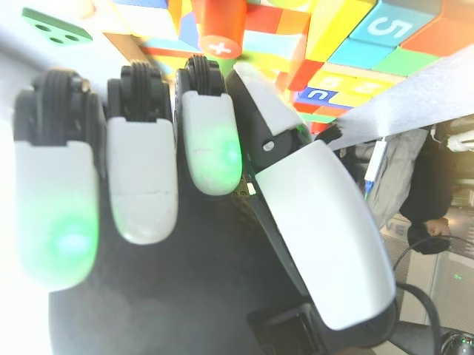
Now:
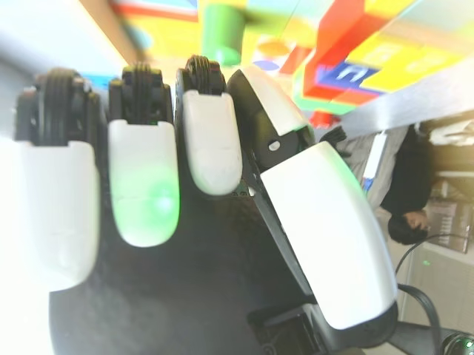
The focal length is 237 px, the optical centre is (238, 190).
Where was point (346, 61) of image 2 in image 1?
[309, 86]
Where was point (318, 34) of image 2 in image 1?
[290, 66]
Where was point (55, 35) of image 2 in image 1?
[99, 65]
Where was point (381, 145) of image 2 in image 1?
[381, 150]
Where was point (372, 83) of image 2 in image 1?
[338, 101]
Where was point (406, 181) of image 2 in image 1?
[425, 188]
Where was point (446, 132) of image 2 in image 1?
[462, 139]
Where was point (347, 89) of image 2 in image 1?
[321, 104]
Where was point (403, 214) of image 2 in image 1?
[423, 222]
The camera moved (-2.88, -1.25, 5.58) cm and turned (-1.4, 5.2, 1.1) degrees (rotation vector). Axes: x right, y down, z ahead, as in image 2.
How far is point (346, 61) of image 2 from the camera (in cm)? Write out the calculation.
Same point in image 1: (309, 86)
Lens distortion: too large to triangulate
Depth ≈ 14.8 cm
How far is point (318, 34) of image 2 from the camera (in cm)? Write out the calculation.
Same point in image 1: (290, 66)
Lens distortion: too large to triangulate
Depth ≈ 15.7 cm
